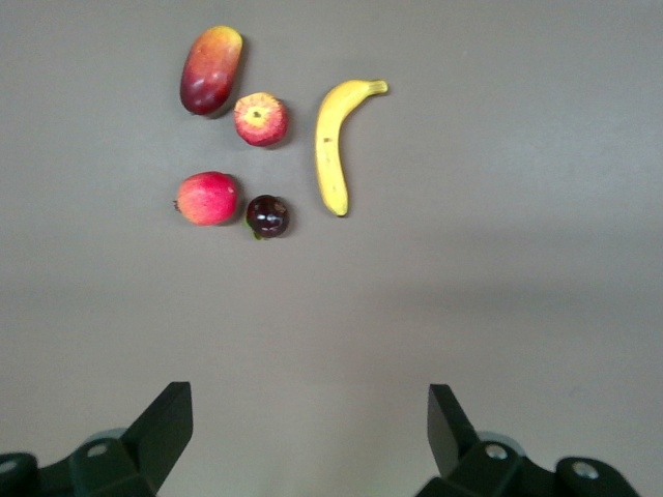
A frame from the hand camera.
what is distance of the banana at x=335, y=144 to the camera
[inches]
21.2 inches
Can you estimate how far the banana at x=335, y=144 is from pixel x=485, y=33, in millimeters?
254 millimeters
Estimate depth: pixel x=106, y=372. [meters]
0.648 meters
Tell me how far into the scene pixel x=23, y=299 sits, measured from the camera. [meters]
0.635 meters
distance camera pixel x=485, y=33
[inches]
21.3 inches
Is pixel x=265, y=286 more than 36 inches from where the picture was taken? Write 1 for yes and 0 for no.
0
